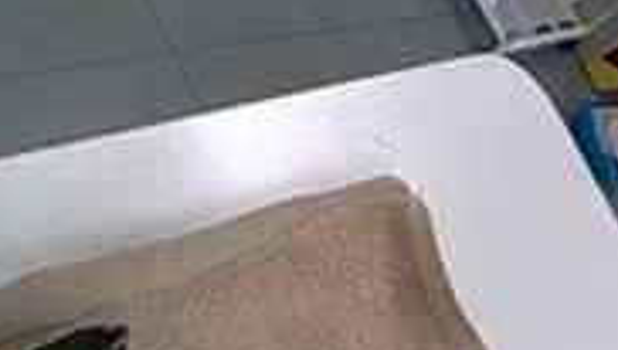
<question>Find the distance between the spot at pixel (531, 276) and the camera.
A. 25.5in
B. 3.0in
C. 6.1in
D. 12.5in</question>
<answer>D. 12.5in</answer>
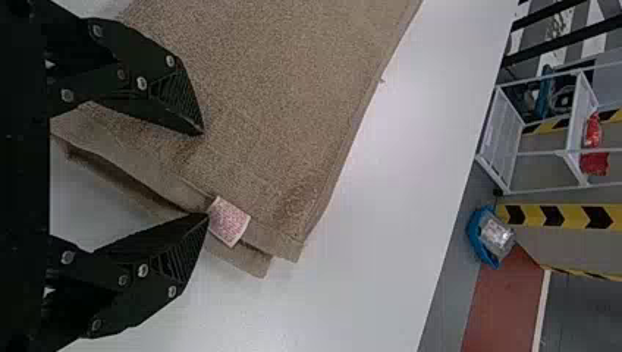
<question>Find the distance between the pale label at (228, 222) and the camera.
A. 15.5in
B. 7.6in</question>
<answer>B. 7.6in</answer>
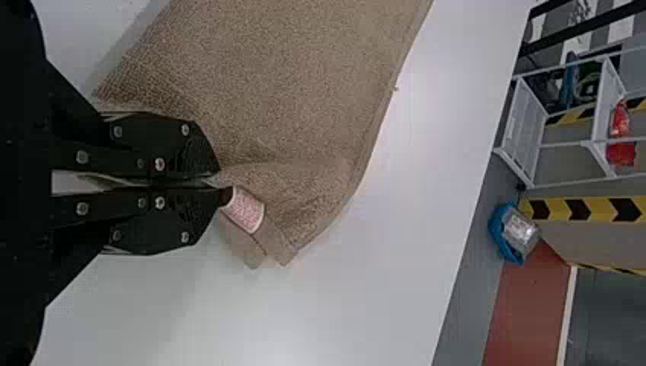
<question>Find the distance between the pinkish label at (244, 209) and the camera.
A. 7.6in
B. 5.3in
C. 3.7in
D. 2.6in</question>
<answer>A. 7.6in</answer>
